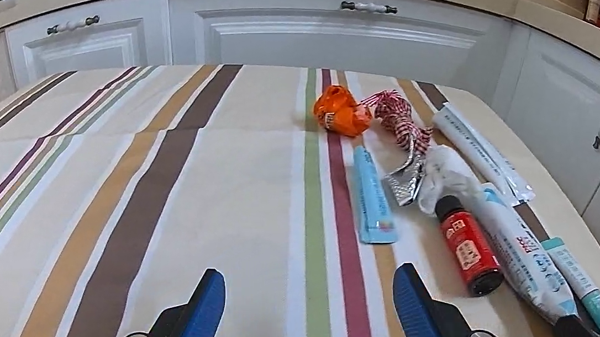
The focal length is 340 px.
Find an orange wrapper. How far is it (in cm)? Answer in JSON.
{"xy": [338, 111], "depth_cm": 29.5}
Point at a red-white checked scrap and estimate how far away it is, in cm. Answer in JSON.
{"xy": [400, 120], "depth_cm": 30.1}
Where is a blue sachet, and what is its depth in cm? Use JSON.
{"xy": [372, 198], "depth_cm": 22.5}
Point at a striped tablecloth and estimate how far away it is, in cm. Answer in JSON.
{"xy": [137, 217], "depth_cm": 20.7}
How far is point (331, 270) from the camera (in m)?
0.186
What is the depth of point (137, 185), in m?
0.234
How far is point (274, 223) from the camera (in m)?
0.214
